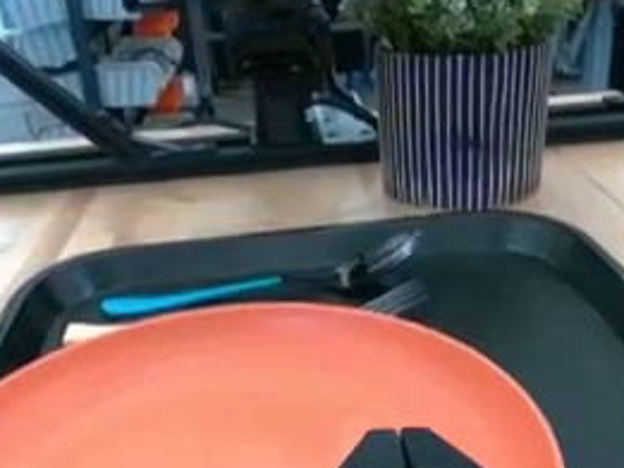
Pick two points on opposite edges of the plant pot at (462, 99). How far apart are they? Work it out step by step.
Actual span: about 12.0 cm
Edges: (382, 131), (546, 123)
Span in pixels = sqrt((546 - 382)^2 + (131 - 123)^2) = 164 px
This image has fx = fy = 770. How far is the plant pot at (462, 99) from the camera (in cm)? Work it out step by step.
Distance = focal length * actual span / span in pixels = 770 * 12.0 / 164 = 56.3 cm
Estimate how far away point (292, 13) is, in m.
0.615
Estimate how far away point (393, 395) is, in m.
0.352
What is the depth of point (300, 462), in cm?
32.3
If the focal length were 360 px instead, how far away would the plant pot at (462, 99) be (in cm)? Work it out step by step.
Distance = focal length * actual span / span in pixels = 360 * 12.0 / 164 = 26.3 cm
